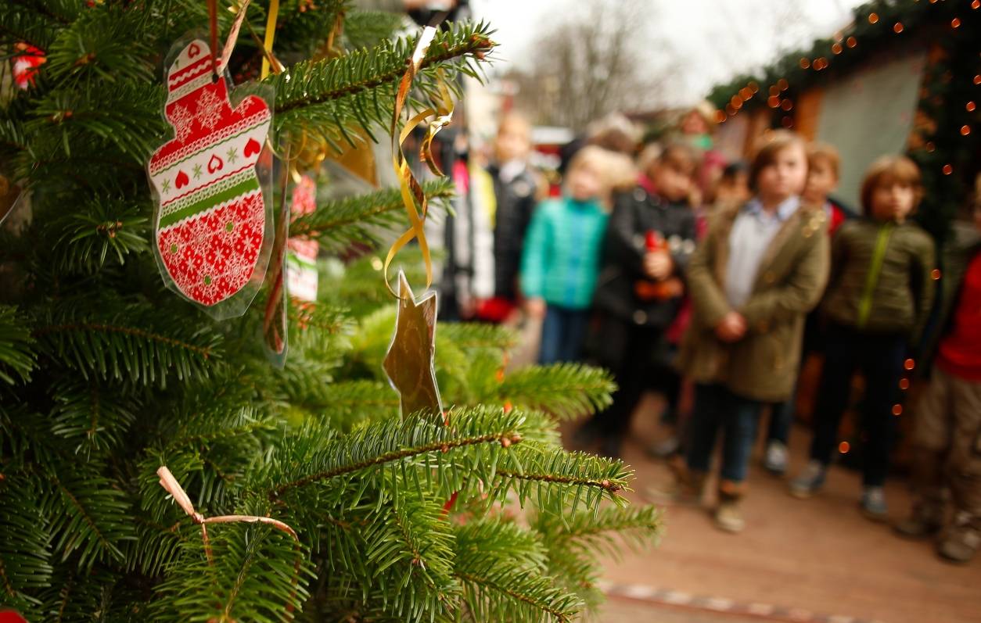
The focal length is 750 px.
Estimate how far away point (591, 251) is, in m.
2.83
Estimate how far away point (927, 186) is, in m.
2.46
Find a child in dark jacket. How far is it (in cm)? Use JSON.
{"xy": [870, 324], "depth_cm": 248.0}
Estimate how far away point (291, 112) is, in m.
0.56
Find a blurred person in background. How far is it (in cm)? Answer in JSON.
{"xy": [750, 318], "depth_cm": 212.4}
